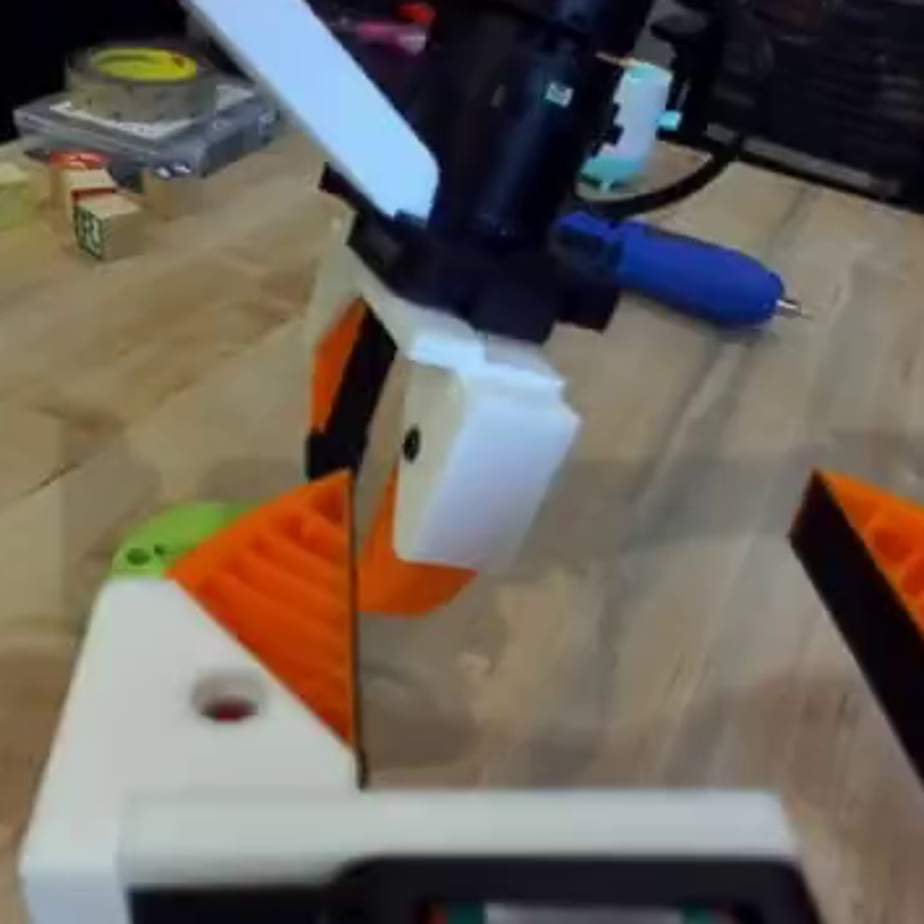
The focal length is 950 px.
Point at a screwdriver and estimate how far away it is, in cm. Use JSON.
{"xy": [695, 275], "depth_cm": 61.1}
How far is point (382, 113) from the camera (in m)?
0.24
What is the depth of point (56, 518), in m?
0.41
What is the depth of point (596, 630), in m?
0.39
